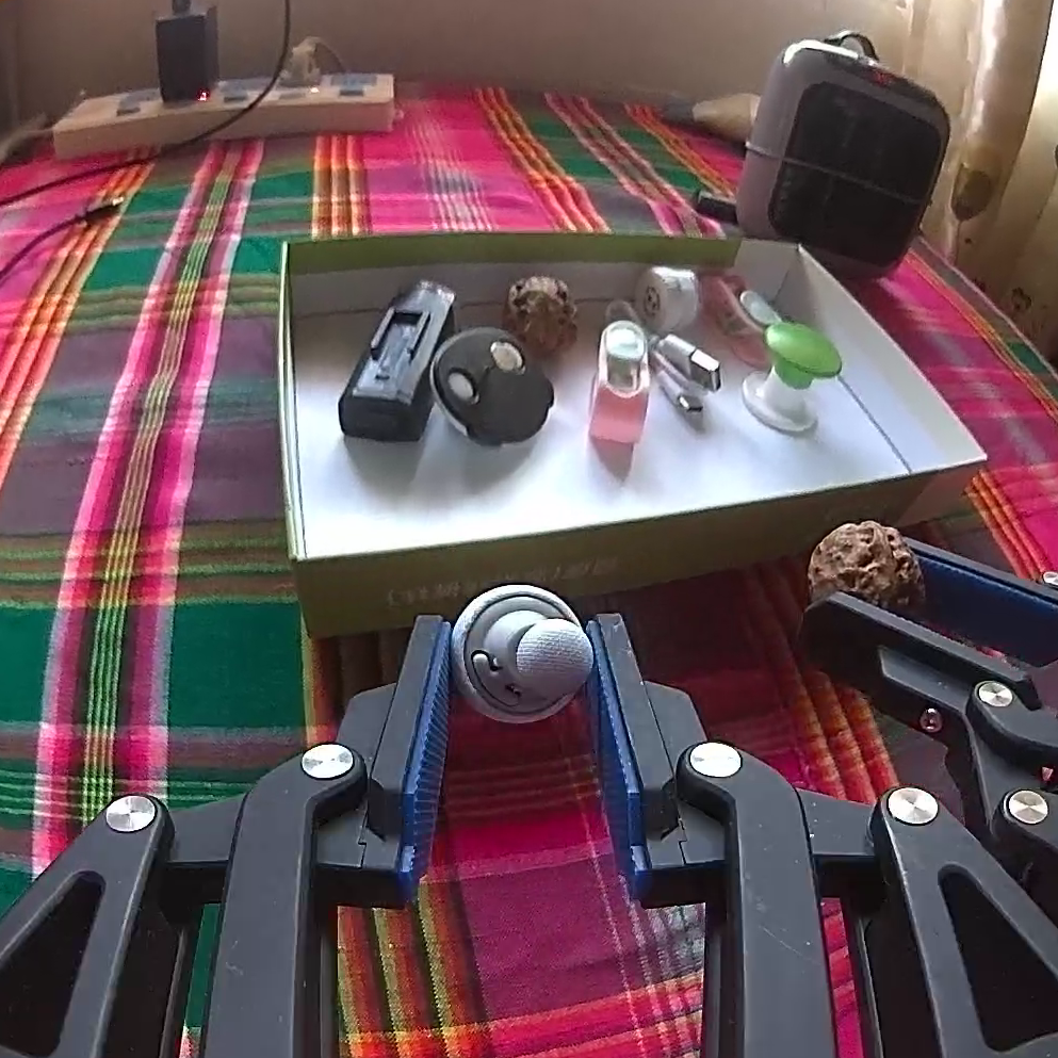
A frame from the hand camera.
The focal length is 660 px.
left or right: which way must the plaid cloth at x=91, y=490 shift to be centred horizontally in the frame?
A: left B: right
B
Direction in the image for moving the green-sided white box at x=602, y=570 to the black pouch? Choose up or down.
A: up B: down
A
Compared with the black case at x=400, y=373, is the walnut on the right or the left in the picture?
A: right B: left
A
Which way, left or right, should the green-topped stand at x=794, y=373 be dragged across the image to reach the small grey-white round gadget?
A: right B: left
B
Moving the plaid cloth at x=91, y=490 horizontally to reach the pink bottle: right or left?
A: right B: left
A
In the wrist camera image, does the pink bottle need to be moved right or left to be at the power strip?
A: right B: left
B
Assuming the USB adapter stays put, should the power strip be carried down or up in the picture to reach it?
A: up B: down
B
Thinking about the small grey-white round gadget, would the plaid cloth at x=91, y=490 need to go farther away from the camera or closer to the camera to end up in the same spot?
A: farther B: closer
B
